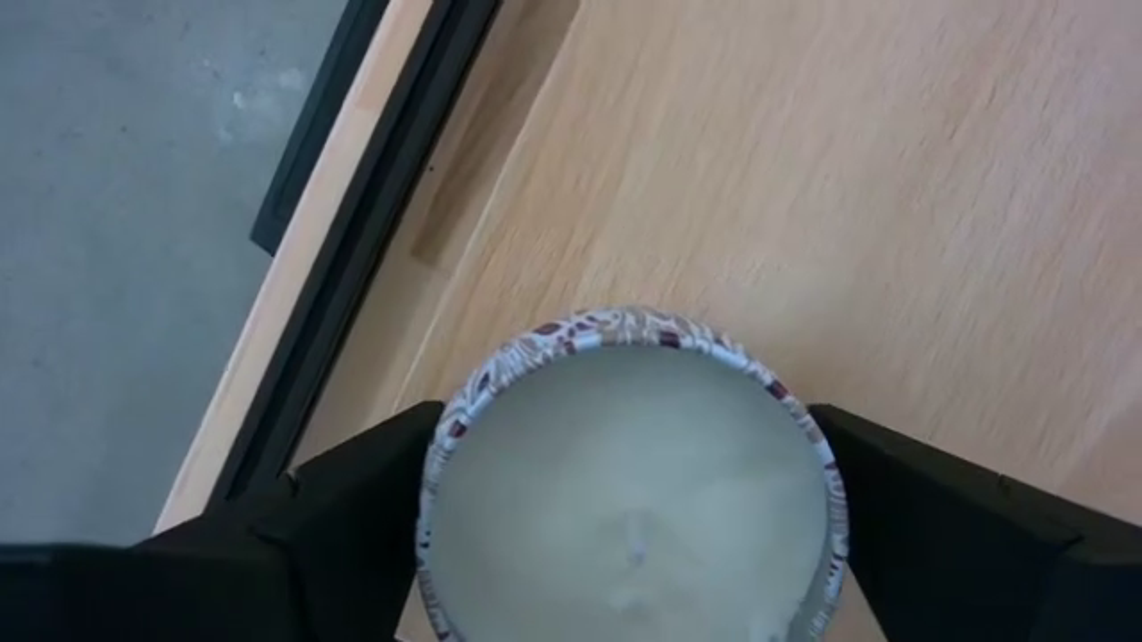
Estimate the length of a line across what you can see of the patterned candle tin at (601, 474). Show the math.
Real size ≈ 5.7 cm
Edge pixels: (422, 474), (839, 474)
Apparent size = 839 - 422 = 417 px
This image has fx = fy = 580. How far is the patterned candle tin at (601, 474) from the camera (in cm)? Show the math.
Distance = focal length * real size / apparent size = 580 * 5.7 / 417 = 7.9 cm
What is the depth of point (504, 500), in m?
0.079
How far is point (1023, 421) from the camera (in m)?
0.152
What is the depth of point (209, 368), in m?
1.063
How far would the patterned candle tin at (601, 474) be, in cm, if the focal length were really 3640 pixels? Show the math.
Distance = focal length * real size / apparent size = 3640 * 5.7 / 417 = 49.8 cm
